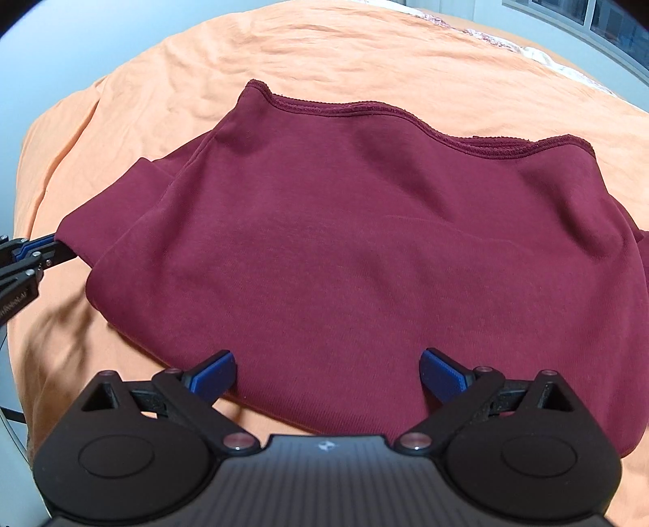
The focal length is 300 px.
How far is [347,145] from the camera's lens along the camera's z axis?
264mm

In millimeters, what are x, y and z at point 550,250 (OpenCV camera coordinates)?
(171, -29, 192)

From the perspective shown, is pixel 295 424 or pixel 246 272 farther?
pixel 246 272

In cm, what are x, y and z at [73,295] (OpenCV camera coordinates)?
(-27.0, 0.8, 22.9)

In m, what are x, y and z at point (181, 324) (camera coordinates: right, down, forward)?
(-0.101, 0.025, 0.183)

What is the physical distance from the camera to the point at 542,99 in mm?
295

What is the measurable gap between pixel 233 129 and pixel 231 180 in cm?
6.5

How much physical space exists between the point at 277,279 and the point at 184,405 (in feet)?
0.433

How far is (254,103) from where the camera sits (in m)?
0.263

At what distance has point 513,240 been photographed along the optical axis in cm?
19.9

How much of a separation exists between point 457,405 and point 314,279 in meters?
0.137

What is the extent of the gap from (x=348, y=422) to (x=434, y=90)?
1.237 feet

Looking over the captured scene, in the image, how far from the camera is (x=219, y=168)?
9.91 inches

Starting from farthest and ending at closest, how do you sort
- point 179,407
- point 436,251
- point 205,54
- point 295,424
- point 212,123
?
point 205,54, point 212,123, point 436,251, point 295,424, point 179,407

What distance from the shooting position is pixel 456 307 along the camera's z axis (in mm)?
180

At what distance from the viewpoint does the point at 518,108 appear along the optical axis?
0.284 metres

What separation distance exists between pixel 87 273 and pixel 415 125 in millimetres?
361

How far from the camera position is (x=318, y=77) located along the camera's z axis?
0.339m

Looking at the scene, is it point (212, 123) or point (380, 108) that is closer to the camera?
point (380, 108)

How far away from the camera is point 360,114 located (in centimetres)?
25.9

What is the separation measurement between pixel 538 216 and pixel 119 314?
1.107ft

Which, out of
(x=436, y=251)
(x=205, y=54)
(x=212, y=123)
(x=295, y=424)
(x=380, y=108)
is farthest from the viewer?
(x=205, y=54)
